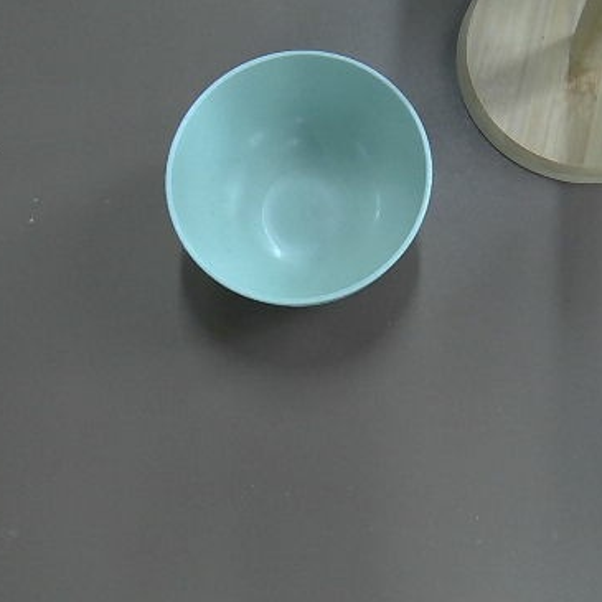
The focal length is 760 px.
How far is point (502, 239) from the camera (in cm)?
42.8
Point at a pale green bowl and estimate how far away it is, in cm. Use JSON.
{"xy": [301, 172], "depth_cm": 43.2}
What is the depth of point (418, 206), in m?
0.380
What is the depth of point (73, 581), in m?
0.415
